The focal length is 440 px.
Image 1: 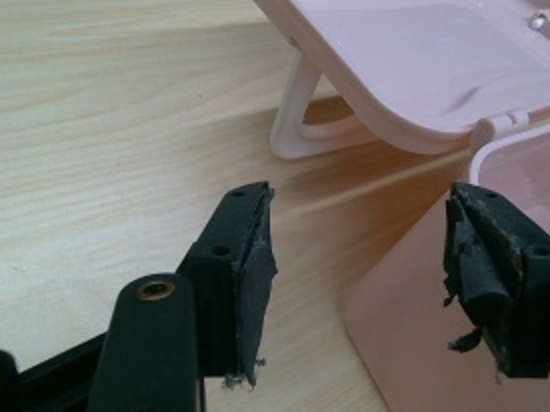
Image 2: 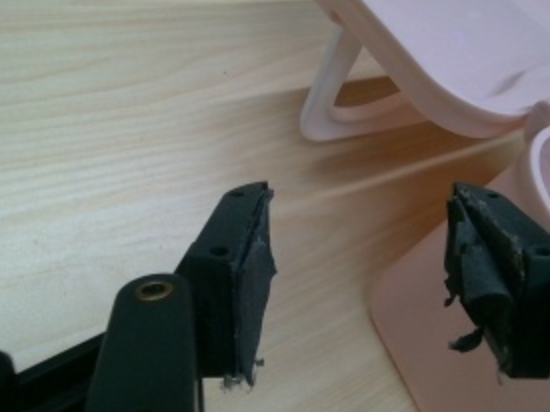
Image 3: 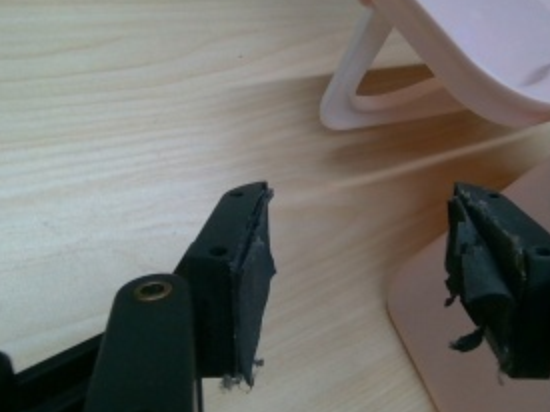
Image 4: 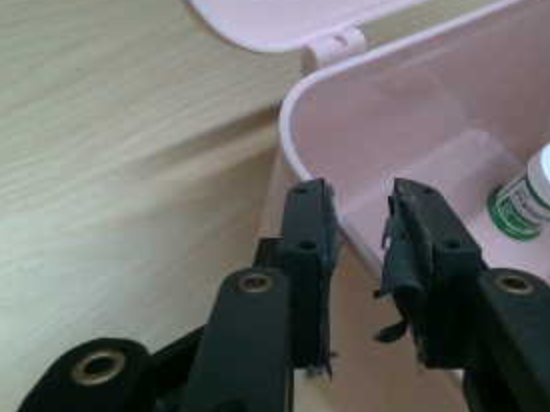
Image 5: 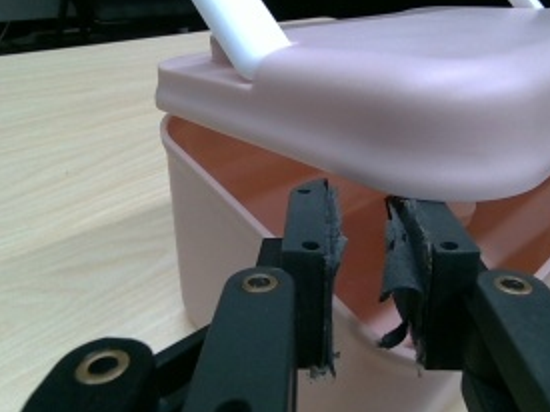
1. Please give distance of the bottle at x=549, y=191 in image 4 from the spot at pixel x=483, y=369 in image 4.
approx 190 mm
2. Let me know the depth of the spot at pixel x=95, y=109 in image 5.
Around 441 mm.
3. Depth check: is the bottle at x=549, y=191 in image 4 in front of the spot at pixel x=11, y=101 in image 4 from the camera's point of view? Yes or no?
Yes
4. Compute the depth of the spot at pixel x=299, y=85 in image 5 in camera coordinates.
It's roughly 113 mm from the lens.
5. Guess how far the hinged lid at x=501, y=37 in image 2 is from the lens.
I'd estimate 230 mm.
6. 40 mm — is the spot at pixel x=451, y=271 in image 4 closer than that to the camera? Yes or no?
No
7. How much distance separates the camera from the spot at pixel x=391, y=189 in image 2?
It's 265 mm away.
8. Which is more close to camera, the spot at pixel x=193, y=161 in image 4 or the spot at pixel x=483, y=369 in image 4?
That's the spot at pixel x=483, y=369 in image 4.
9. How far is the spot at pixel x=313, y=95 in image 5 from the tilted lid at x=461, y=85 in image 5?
I get 37 mm.
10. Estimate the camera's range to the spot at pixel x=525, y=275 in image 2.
Roughly 70 mm from the viewpoint.
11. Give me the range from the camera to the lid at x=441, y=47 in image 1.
I'd estimate 241 mm.
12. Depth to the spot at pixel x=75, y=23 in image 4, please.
287 mm or so.
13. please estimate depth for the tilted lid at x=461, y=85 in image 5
Looks like 84 mm.
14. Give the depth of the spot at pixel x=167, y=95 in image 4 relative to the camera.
Roughly 272 mm.
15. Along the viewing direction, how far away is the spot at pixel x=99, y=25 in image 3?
Somewhere near 250 mm.
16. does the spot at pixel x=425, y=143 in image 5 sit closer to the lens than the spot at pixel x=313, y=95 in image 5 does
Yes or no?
Yes
